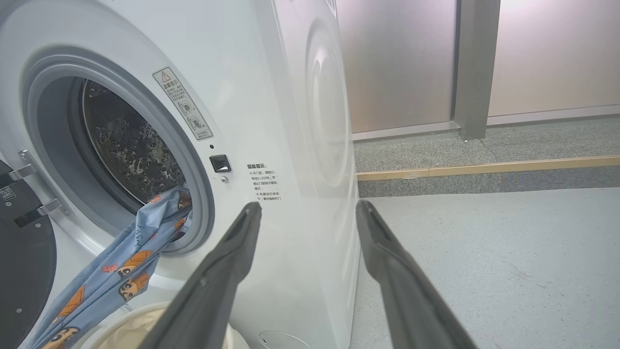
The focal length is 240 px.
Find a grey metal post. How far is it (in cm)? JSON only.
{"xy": [466, 83], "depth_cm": 97.1}
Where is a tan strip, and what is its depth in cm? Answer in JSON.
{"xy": [436, 171], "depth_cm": 89.0}
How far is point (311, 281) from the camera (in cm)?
33.5
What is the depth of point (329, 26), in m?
0.440
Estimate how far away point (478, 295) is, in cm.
55.7
